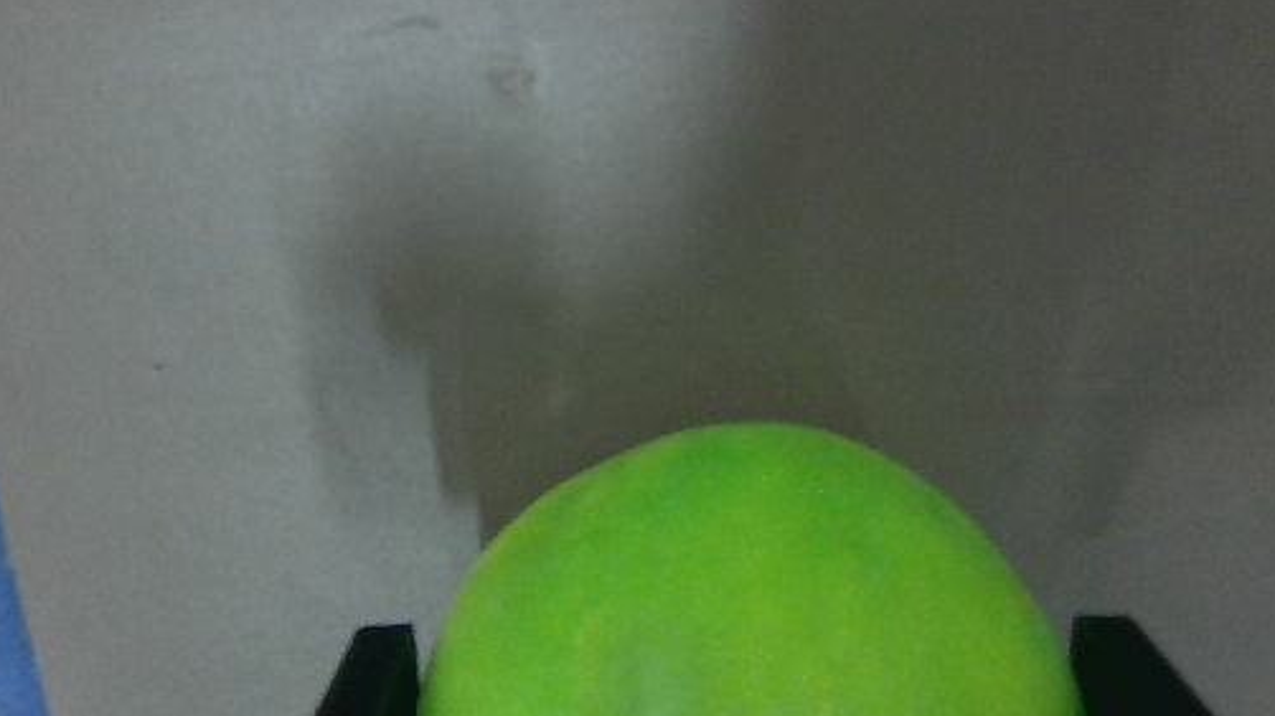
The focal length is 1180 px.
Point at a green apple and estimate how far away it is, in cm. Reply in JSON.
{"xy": [745, 633], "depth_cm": 12.7}
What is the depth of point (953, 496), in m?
0.168
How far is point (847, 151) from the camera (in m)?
0.150
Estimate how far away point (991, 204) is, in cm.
15.3
